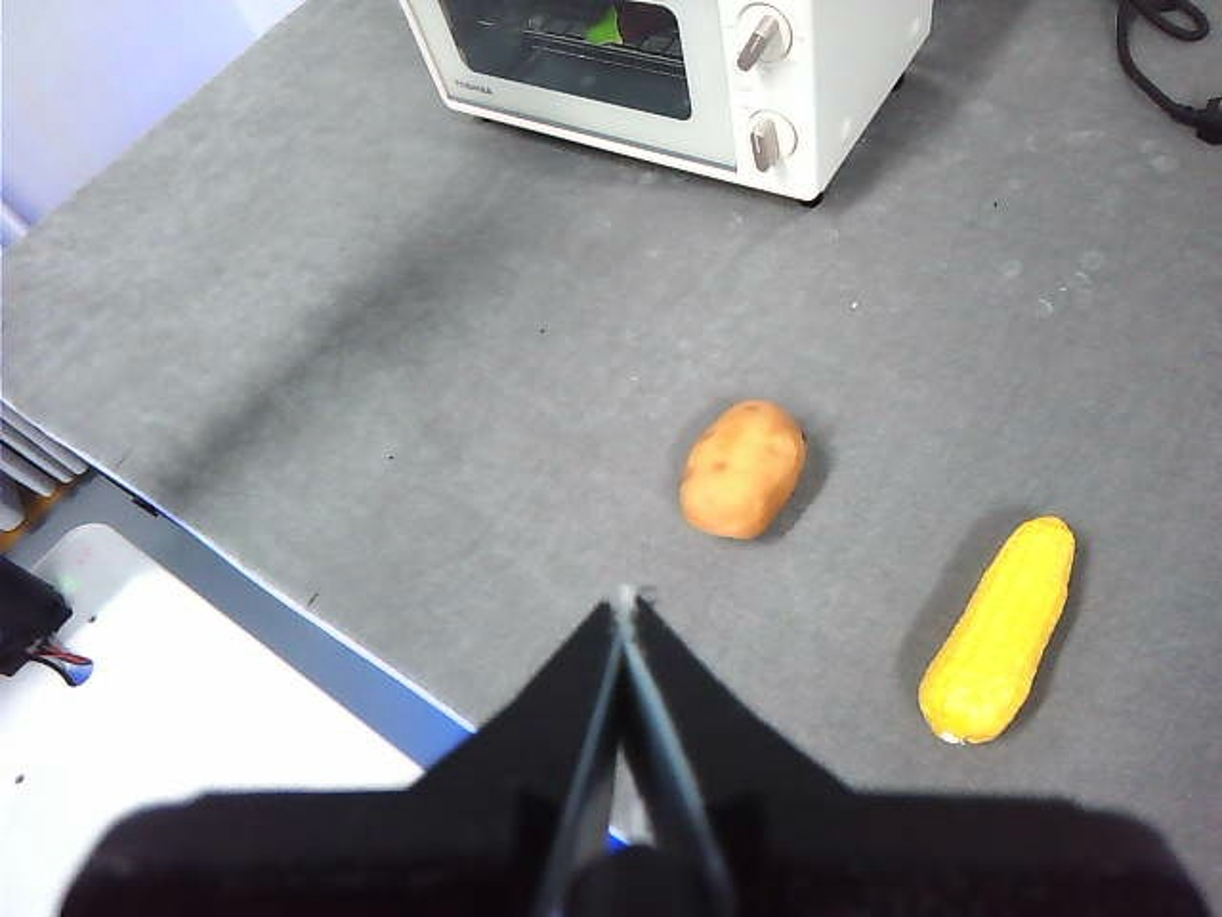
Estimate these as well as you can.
1. The oven at <841, 58> to the eggplant at <606, 29>, how far? Reply in plain English.
A straight line from the oven at <841, 58> to the eggplant at <606, 29> would be 16.2 cm long.
2. What is the real-world size of the yellow corn cob at <997, 627> at its longest? Reply in plain English.
Physically, the yellow corn cob at <997, 627> is about 13.0 cm in length.
3. What is the true 3D distance from the yellow corn cob at <997, 627> to the brown potato at <743, 469>? Reply in plain English.
Straight-line distance, the yellow corn cob at <997, 627> to the brown potato at <743, 469>: 15.0 cm.
4. Across, is the brown potato at <743, 469> bigger than 10 cm?
no
5. Compute the depth of the eggplant at <606, 29> in camera coordinates. Reply in plain English.
The range from the camera to the eggplant at <606, 29> is 60.0 cm.
